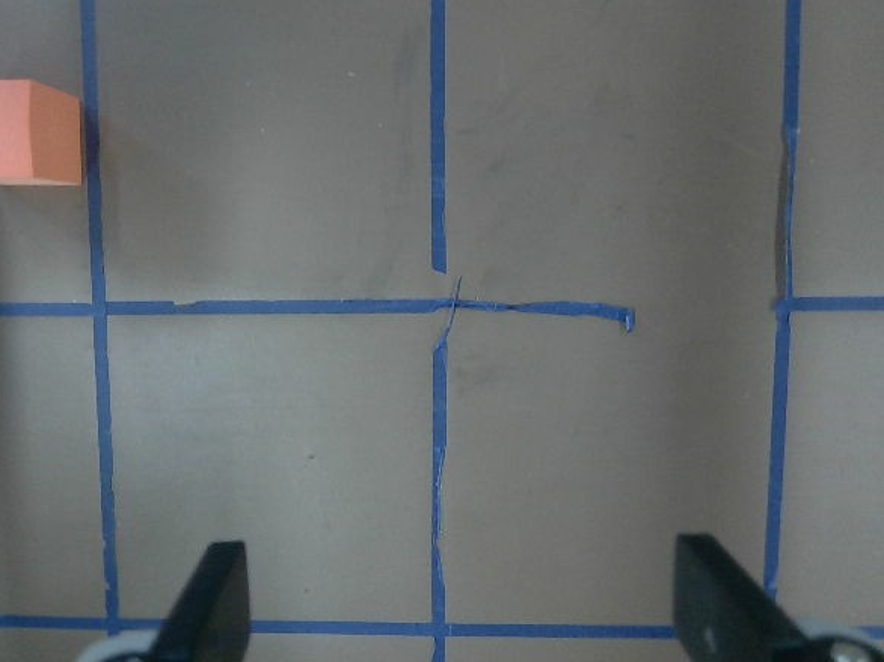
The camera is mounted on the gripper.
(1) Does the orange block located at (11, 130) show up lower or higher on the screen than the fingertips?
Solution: In the image, the orange block located at (11, 130) appears higher than the fingertips.
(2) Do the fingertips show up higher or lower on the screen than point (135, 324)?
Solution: The fingertips are lower in the camera image.
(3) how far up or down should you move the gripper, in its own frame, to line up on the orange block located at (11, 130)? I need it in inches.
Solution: Shift 5.3 inches up.
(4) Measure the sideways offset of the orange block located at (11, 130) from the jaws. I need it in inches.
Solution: 10.2 inches to the left or so.
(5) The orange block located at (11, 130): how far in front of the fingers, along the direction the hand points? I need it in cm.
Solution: Around 28.7 centimeters to go.
